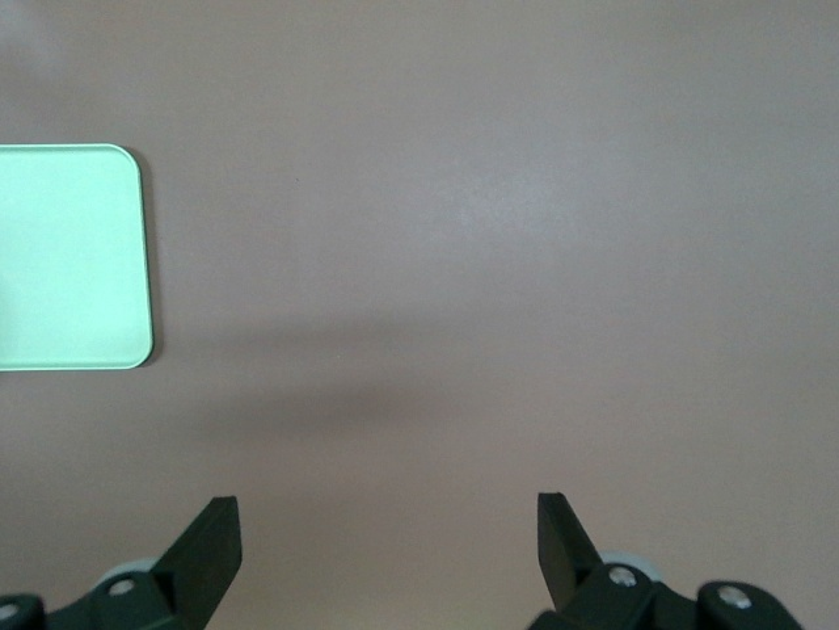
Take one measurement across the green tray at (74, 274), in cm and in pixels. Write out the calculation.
Real size ≈ 26.9 cm
Edges: (76, 145), (76, 369)
Size in pixels = 369 - 145 = 224 px
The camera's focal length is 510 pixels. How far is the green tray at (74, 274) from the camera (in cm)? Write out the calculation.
Distance = focal length * real size / size in pixels = 510 * 26.9 / 224 = 61.2 cm
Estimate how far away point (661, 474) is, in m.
0.638
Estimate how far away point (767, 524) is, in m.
0.646
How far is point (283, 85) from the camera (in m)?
0.583
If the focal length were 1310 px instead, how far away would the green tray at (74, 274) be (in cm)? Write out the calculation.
Distance = focal length * real size / size in pixels = 1310 * 26.9 / 224 = 157.3 cm
